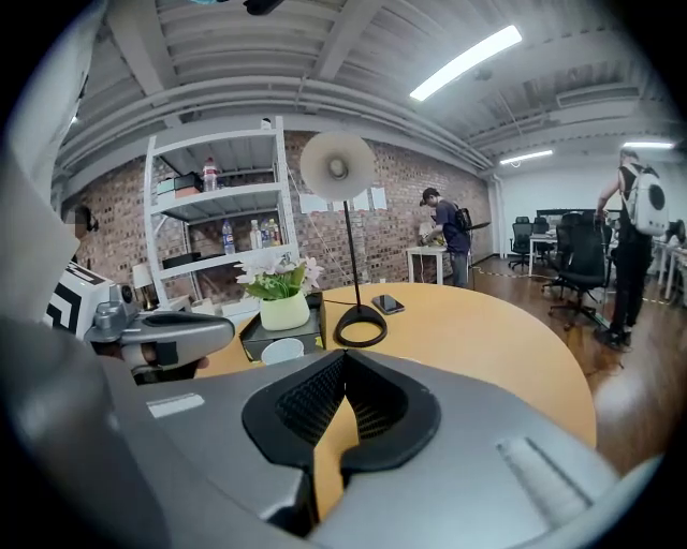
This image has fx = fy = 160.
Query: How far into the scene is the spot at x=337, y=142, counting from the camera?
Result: 23.6 cm.
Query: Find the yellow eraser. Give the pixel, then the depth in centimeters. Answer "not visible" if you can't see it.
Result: not visible
